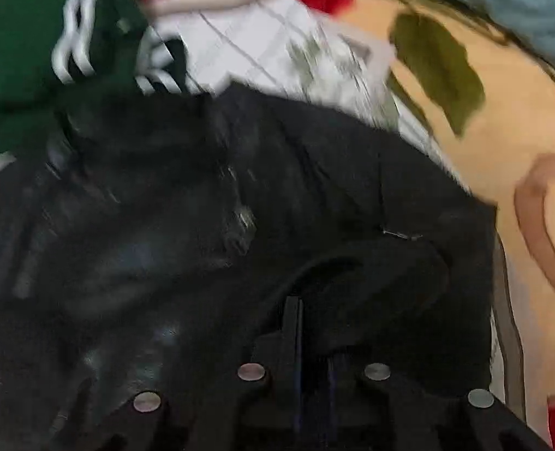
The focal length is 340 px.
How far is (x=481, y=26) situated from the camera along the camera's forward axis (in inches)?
16.36

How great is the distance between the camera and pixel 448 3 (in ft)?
1.383

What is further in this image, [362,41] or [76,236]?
[362,41]

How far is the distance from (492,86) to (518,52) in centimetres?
15.1

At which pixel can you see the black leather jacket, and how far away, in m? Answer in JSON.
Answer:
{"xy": [150, 251], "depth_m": 0.221}

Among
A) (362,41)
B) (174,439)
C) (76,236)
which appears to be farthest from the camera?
(362,41)

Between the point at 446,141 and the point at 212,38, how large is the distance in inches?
11.96

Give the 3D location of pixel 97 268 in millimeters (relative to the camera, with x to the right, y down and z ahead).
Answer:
(-129, 32, 216)

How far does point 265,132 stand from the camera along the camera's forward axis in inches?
10.66

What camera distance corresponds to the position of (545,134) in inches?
13.96

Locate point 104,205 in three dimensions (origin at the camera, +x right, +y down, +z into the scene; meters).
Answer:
(-0.133, -0.014, 0.234)

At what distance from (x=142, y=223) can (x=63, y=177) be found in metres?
0.093

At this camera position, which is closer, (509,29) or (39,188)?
(39,188)

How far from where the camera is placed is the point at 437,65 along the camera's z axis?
378 mm

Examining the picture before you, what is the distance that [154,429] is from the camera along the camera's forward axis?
5.8 cm

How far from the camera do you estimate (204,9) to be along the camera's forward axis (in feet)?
1.261

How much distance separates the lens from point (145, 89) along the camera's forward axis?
0.319 m

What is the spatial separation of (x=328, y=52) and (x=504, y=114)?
0.834 ft
